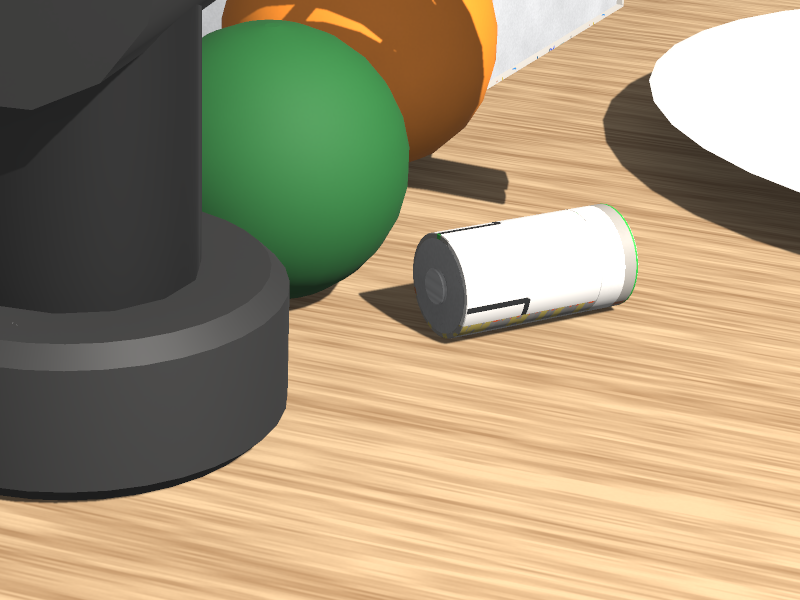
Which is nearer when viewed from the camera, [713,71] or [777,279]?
[777,279]

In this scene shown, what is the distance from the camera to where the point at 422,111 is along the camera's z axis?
58.7cm

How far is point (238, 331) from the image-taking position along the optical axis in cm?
43.0

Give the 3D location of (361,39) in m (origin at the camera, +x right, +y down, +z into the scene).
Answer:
(-0.011, -0.071, 0.574)

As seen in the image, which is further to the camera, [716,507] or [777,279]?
[777,279]

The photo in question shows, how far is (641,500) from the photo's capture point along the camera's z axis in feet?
1.43

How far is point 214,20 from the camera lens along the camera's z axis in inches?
27.73

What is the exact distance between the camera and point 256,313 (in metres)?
0.44

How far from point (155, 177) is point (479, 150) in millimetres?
228

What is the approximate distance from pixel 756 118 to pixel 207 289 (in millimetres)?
259

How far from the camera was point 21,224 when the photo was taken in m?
0.42

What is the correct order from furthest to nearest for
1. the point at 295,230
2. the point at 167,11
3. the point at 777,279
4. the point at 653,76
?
1. the point at 653,76
2. the point at 777,279
3. the point at 295,230
4. the point at 167,11

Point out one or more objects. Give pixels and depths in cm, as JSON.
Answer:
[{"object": "battery", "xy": [524, 270], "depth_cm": 50.2}]

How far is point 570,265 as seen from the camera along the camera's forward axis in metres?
0.51

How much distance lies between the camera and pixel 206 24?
0.71 m

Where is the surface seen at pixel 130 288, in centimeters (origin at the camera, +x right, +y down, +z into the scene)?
(-5.5, -0.2, 43.1)

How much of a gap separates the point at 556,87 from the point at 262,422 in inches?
11.30

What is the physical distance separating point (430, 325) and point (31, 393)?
0.13 m
